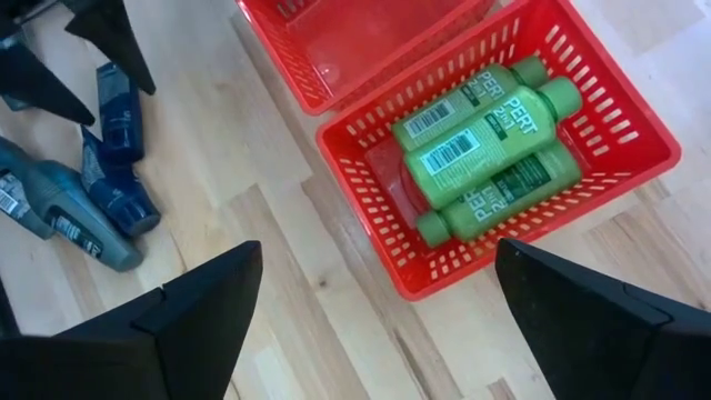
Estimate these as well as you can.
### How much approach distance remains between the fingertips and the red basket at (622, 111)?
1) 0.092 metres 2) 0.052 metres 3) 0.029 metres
1

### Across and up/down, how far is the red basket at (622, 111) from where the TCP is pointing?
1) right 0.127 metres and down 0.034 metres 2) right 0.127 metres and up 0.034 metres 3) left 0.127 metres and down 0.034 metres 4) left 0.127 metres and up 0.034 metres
2

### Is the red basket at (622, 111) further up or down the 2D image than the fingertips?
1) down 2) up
2

